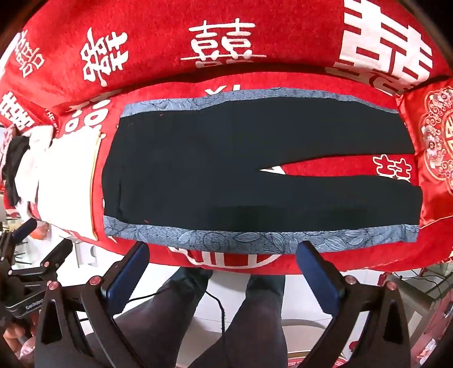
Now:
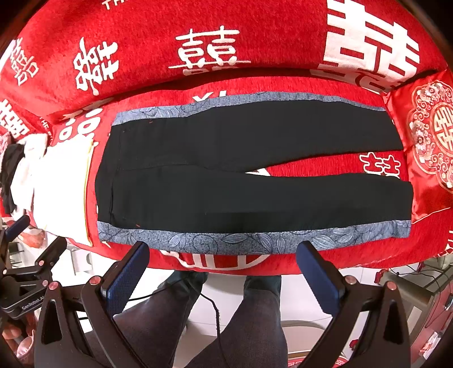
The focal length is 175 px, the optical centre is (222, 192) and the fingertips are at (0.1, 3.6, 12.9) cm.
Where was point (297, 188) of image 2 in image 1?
[311, 188]
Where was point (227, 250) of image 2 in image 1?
[238, 249]
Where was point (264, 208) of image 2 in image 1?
[278, 207]
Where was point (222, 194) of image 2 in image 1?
[235, 191]
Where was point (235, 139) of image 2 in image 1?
[250, 135]
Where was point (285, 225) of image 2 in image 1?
[298, 225]
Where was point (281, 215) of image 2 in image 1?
[295, 215]
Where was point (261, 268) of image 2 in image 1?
[271, 267]
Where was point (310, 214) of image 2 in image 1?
[322, 215]
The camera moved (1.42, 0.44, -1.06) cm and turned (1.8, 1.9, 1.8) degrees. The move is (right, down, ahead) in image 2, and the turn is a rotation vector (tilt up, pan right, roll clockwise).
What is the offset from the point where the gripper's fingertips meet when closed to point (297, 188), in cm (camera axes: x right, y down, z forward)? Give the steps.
Match in image 1: (311, 188)
Lens distortion: small
With the camera's turn undone = (311, 188) rotated by (-1.8, -1.9, -1.8) degrees = (304, 191)
Parallax in x = 304 − 297 = 7 px, too small to triangulate
Estimated depth ≈ 30.1 cm
Right of the camera ≈ 13.7 cm
Down from the camera ≈ -0.8 cm
Offset = (right, down, depth) − fingertips = (13.7, -0.8, 30.1) − (0.1, 3.6, 12.9) = (13.6, -4.4, 17.2) cm
Is that point where the fingertips would close? no
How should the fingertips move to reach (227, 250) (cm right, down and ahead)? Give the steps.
Match in image 1: (238, 249)
Lens distortion: small
With the camera's turn undone = (238, 249) rotated by (-1.8, -1.9, -1.8) degrees = (234, 255)
Parallax in x = 234 − 227 = 7 px, too small to triangulate
Estimated depth ≈ 32.5 cm
Right of the camera ≈ 0.9 cm
Down from the camera ≈ 11.2 cm
Offset = (right, down, depth) − fingertips = (0.9, 11.2, 32.5) − (0.1, 3.6, 12.9) = (0.8, 7.6, 19.6) cm
Is that point where the fingertips would close? no
